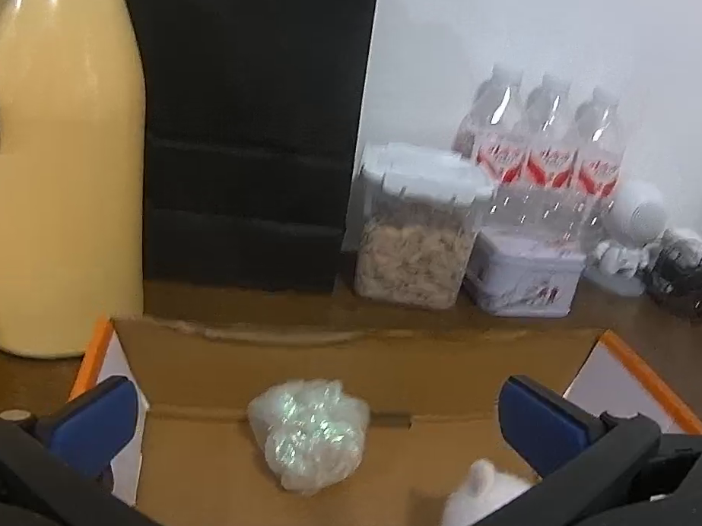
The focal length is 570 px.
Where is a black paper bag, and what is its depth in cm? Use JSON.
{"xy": [255, 97], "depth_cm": 45.8}
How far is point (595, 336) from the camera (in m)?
0.359
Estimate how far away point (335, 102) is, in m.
0.459
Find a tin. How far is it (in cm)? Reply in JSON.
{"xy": [526, 273], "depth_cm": 51.3}
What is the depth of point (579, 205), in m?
0.584
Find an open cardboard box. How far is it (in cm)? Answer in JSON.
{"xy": [354, 355], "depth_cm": 33.3}
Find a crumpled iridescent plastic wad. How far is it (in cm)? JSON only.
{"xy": [308, 435], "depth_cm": 27.7}
